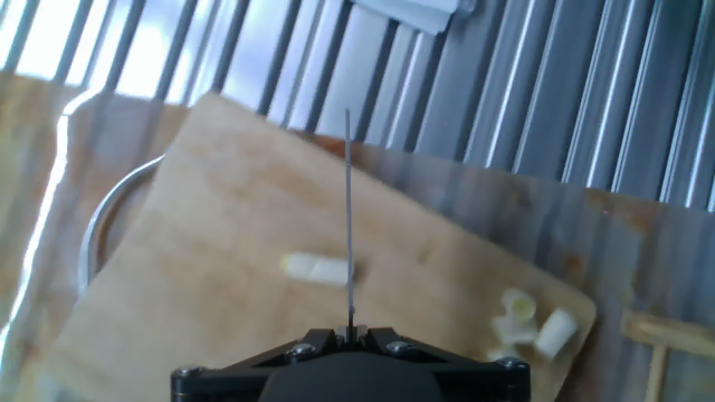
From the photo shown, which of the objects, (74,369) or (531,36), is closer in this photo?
(74,369)

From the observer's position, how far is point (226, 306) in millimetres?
366

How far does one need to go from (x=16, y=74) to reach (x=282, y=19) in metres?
0.211

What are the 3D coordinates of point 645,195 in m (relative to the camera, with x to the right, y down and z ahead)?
(0.222, 0.000, 0.397)

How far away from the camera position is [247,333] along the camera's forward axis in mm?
364

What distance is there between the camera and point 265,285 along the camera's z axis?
0.367 meters

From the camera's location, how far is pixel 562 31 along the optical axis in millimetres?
407

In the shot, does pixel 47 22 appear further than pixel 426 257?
Yes

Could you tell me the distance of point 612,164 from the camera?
39.8 cm

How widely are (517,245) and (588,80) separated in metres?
0.144

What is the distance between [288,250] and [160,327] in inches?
4.19

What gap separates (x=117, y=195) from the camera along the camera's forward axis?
1.263 feet

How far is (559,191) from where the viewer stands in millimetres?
394

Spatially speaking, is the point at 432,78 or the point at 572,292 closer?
the point at 572,292

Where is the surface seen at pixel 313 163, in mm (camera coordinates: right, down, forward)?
(-35, -25, 375)

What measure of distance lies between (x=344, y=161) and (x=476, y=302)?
14.4cm

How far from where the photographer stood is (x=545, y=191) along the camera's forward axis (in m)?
0.393

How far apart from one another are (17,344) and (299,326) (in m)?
0.215

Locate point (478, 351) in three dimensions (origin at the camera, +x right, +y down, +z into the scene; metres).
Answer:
(0.085, 0.111, 0.364)

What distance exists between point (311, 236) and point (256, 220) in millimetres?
42

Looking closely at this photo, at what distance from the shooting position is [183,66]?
398mm
